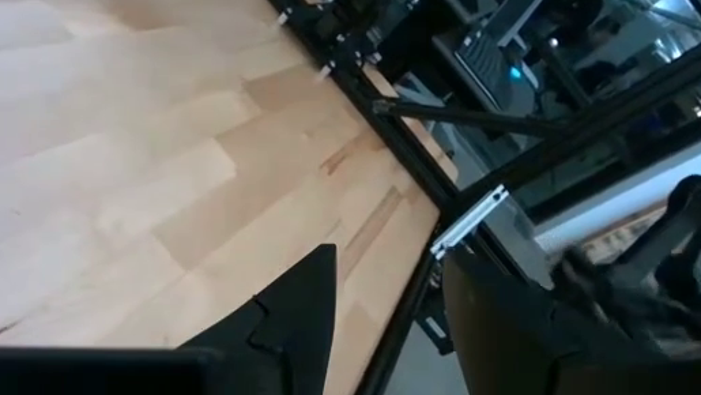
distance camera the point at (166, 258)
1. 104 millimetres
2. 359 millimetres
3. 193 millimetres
2
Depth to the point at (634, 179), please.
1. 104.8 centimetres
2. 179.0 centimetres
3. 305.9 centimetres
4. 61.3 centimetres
3
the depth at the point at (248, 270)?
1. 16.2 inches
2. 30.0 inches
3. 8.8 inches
1
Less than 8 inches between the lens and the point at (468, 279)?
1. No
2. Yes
2
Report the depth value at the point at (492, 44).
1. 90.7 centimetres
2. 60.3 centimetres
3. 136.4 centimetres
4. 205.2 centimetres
3
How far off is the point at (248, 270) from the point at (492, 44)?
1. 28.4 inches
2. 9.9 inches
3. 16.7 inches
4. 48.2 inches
4
